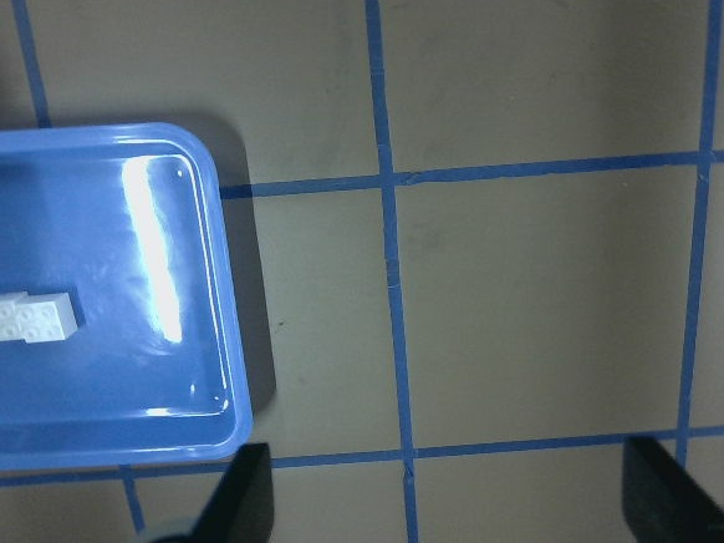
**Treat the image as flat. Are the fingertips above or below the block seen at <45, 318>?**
below

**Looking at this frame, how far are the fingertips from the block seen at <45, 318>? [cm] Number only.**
39.7

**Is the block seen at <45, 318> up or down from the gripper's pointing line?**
down

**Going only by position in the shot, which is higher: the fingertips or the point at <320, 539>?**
the fingertips

